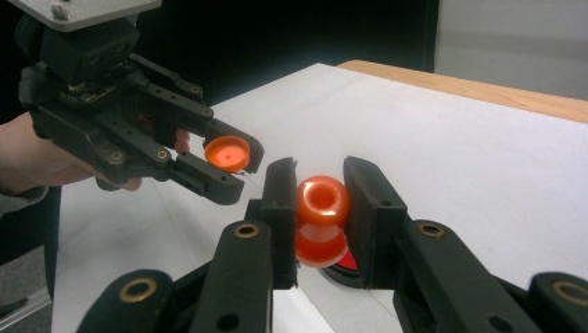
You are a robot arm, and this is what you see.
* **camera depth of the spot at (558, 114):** 0.360 metres
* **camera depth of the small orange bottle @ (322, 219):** 0.090 metres
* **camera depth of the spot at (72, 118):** 0.158 metres
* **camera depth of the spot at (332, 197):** 0.094 metres
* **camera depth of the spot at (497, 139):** 0.315 metres
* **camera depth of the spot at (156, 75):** 0.202 metres
